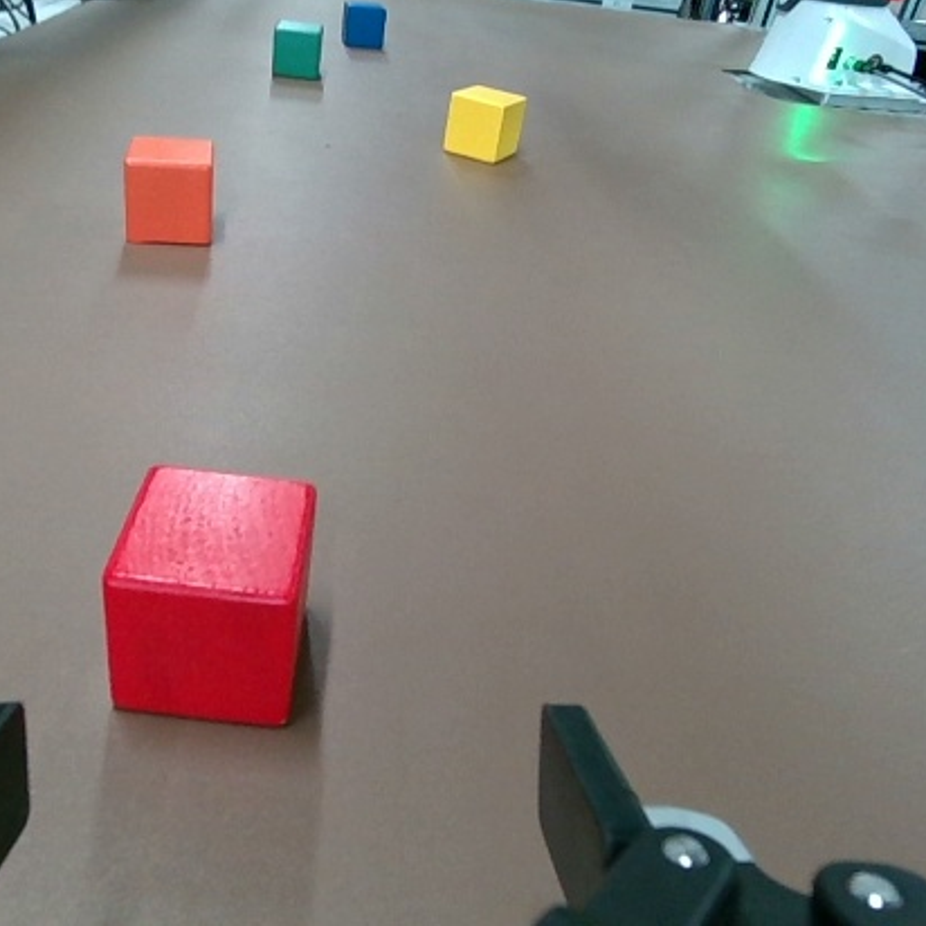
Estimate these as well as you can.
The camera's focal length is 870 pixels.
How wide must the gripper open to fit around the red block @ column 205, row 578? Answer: 4.9cm
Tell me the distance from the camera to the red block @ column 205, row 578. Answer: 21.7cm
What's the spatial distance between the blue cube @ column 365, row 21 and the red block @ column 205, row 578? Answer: 104.9cm
